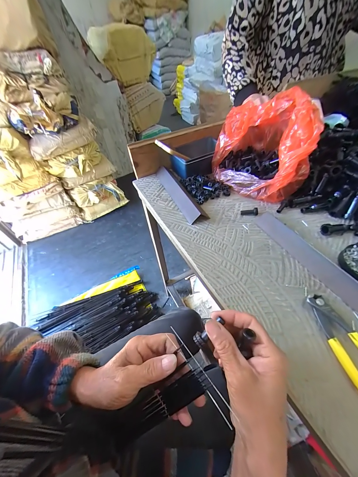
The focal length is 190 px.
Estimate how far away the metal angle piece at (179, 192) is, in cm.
48.4
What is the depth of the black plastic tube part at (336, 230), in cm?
38.2
